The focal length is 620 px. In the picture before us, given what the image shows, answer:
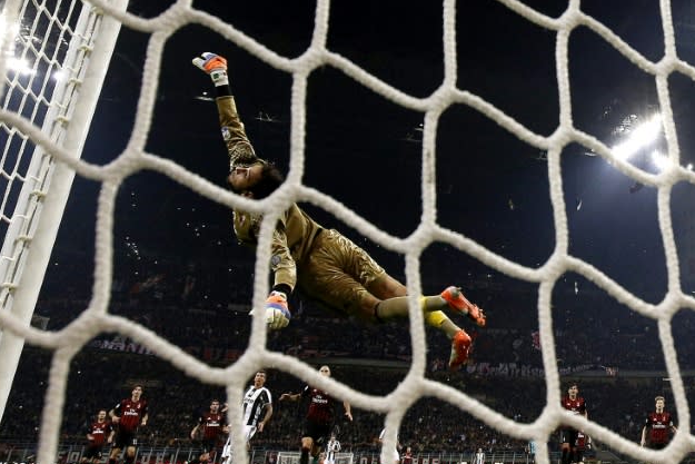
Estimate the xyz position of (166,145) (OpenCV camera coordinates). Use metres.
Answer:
(-4.72, -2.26, 16.14)

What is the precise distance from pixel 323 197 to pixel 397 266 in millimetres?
18510

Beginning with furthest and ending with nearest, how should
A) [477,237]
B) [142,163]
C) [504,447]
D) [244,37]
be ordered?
[477,237] → [504,447] → [244,37] → [142,163]

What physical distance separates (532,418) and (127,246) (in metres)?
13.1

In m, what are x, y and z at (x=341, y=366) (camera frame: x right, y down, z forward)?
(-0.16, 3.97, 18.50)

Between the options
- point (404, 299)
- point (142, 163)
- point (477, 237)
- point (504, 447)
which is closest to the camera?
point (142, 163)

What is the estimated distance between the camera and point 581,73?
39.4ft

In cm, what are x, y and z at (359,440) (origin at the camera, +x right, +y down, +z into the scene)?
(32, 542, 1639)

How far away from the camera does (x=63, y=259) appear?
18355 millimetres

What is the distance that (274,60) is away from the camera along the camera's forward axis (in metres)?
1.22

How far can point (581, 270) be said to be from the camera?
1.31m

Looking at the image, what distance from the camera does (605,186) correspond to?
18.5 m

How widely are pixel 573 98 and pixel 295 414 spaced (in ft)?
35.0

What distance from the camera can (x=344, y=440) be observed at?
16363 millimetres

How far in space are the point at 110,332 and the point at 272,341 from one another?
17.2 m

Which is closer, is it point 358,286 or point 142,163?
point 142,163

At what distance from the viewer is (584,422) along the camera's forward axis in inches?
46.4

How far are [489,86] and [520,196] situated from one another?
23.1 feet

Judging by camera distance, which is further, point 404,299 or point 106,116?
point 106,116

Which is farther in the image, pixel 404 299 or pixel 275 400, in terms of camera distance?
pixel 275 400

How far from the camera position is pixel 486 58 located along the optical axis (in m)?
12.1

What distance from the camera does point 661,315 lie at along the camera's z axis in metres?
1.34

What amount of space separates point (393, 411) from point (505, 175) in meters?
17.3
